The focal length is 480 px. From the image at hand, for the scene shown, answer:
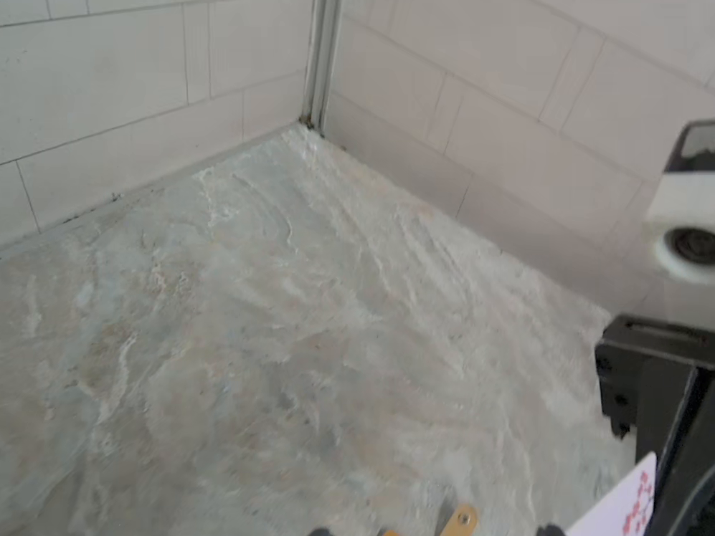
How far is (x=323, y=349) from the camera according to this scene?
1.778ft

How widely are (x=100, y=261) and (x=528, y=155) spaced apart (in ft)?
1.919

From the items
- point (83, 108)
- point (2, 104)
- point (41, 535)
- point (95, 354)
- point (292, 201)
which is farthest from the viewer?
point (292, 201)

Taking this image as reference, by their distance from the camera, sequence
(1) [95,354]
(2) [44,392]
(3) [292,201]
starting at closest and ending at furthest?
(2) [44,392], (1) [95,354], (3) [292,201]

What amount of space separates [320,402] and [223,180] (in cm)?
35.5

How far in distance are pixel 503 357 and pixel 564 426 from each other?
0.345 feet

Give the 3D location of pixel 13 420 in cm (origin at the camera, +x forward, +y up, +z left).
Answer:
(43.6, -11.6, 27.2)

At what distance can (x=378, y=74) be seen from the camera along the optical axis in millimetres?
817

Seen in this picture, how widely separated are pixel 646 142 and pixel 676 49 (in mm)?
114

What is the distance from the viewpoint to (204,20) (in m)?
0.655

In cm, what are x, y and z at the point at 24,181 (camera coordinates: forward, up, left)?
(58.3, 8.7, 35.0)

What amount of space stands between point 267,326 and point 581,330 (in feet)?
1.416

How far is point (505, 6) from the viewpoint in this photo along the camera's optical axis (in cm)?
65.4

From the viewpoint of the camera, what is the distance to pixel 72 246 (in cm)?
57.5

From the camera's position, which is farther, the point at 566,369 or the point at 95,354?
the point at 566,369

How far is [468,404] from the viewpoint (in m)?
0.526

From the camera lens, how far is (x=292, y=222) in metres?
0.682

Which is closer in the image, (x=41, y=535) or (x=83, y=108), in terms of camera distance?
(x=41, y=535)

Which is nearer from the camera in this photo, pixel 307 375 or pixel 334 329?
pixel 307 375

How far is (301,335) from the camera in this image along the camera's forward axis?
0.550 metres

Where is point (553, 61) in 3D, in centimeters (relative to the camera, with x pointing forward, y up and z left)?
(64.8, 27.1, -27.9)

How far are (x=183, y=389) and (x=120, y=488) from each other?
92 millimetres

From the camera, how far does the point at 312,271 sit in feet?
2.039
